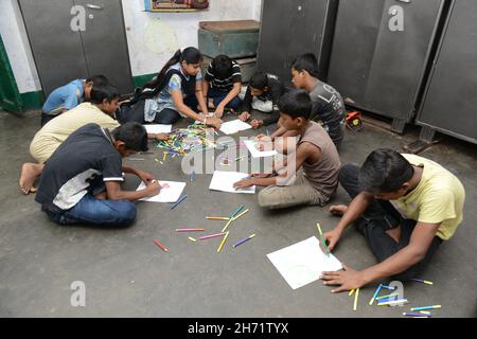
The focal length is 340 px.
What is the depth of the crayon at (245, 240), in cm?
233.6
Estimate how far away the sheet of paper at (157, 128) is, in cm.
386.2
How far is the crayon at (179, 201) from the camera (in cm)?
271.0
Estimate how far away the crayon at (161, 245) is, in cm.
226.0
